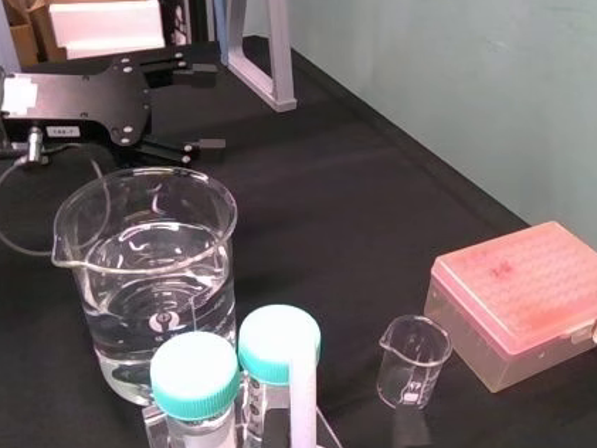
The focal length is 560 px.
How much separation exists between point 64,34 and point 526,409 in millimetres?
1685

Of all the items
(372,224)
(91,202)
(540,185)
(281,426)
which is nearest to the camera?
(281,426)

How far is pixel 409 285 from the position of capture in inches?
17.35

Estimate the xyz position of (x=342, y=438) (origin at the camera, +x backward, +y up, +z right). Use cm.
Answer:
(-33.3, -13.0, 2.7)

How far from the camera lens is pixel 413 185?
55.7 cm

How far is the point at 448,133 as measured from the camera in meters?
0.992

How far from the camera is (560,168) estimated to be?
0.795 metres

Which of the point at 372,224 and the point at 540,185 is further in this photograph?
the point at 540,185

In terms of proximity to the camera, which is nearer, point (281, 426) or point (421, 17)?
point (281, 426)

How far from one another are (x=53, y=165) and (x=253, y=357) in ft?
1.366

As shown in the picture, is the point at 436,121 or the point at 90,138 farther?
the point at 436,121

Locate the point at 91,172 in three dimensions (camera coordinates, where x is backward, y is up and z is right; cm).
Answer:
(-55.0, 5.0, -20.2)

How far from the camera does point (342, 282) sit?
17.37 inches

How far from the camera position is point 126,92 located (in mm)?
404

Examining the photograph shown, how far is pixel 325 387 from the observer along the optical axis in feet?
1.187

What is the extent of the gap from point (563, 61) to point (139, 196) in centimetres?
64.0

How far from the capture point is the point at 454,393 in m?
0.360

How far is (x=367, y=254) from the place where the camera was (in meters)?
0.469

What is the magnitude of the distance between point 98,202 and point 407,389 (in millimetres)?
213

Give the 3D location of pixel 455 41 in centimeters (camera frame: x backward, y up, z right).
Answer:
(-91.2, 29.9, 25.8)

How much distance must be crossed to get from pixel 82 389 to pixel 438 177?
15.12 inches

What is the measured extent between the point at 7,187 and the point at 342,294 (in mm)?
329

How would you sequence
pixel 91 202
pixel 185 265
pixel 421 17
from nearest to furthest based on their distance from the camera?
1. pixel 185 265
2. pixel 91 202
3. pixel 421 17
